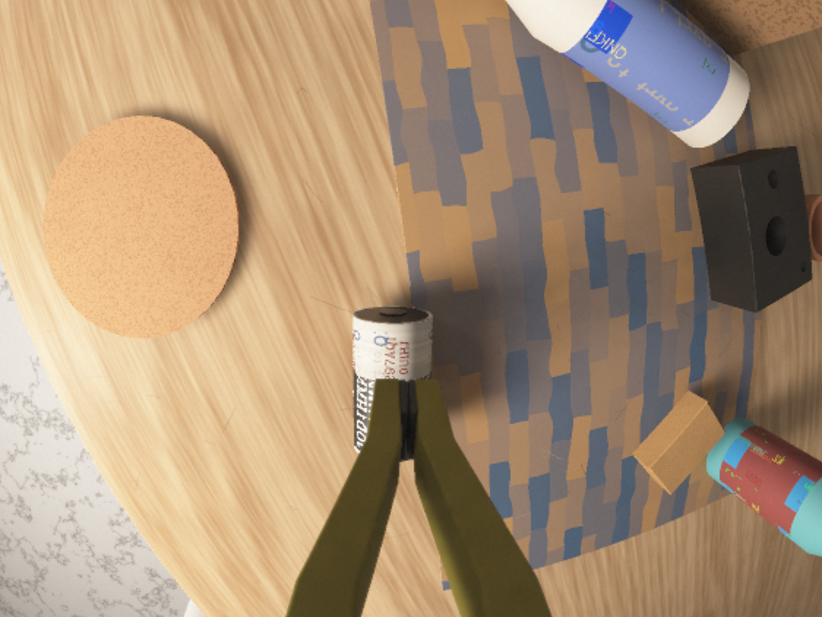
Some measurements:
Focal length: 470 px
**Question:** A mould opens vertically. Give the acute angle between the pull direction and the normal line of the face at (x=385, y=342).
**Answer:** 16 degrees.

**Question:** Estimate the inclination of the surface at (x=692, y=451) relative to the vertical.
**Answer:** 90 degrees.

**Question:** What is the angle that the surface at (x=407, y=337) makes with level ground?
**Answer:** 15 degrees.

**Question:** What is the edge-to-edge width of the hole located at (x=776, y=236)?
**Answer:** 0.021 m.

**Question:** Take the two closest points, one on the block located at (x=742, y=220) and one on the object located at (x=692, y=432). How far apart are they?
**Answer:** 0.054 m.

